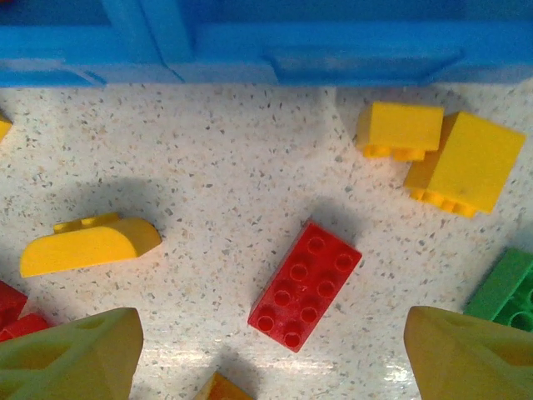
If the image were cropped to keep only x >= width / 2, would the green block at (502, 302) be cut out?
Answer: no
A person stands across from the camera looking straight at it. To that person, is the green block at (502, 302) on the left or right side of the red lego at (319, 262)?
Answer: left
